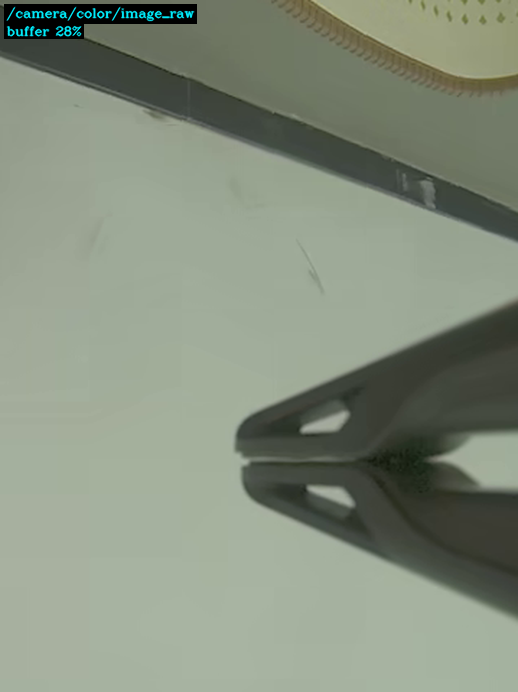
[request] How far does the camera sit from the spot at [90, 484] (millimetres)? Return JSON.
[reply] {"value_mm": 551}
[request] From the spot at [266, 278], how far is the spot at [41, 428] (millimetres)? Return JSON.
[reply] {"value_mm": 291}
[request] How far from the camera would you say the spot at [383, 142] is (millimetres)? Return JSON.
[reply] {"value_mm": 816}
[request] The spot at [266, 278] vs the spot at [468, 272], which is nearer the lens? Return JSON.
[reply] {"value": "spot at [266, 278]"}
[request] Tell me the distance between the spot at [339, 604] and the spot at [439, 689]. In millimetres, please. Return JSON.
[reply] {"value_mm": 152}
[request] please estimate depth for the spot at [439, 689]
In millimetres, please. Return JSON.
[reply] {"value_mm": 690}
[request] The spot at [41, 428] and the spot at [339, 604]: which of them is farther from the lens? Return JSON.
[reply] {"value": "spot at [339, 604]"}
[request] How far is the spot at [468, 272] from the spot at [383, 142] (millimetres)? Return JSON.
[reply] {"value_mm": 244}
